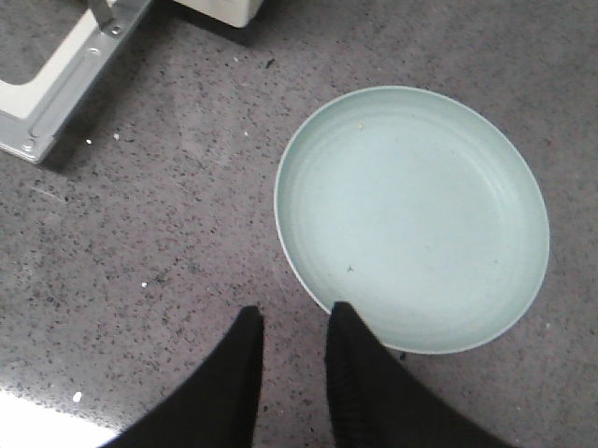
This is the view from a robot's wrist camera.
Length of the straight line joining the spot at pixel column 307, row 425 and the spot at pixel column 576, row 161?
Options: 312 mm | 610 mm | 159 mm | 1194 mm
312 mm
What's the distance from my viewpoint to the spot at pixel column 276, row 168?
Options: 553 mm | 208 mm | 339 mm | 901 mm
339 mm
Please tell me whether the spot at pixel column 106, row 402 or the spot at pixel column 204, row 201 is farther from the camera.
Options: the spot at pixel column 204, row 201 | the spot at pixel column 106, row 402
the spot at pixel column 204, row 201
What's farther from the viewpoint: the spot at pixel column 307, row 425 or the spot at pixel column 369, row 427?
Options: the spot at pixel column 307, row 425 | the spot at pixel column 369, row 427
the spot at pixel column 307, row 425
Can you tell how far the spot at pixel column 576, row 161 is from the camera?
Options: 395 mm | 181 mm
395 mm
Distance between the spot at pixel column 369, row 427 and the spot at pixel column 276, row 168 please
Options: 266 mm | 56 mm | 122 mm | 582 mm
266 mm
